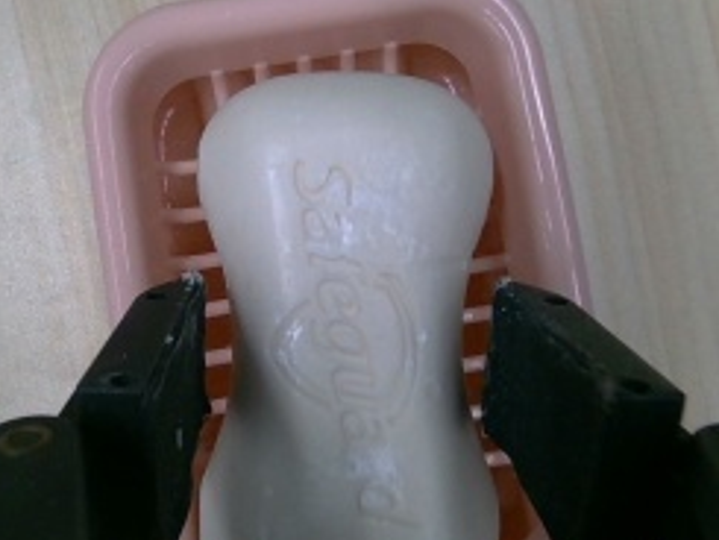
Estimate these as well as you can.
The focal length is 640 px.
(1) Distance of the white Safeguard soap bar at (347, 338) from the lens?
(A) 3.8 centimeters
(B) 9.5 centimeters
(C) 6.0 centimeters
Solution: (B)
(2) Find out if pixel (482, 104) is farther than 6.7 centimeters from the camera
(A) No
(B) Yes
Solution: (B)
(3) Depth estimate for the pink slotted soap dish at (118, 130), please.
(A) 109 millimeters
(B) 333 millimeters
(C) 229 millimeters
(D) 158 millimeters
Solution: (A)
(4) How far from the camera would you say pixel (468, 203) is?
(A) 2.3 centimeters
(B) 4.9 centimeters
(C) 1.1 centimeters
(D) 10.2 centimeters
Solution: (D)
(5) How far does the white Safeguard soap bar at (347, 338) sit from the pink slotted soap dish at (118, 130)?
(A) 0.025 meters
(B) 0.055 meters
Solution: (B)
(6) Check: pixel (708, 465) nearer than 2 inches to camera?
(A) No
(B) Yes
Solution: (A)
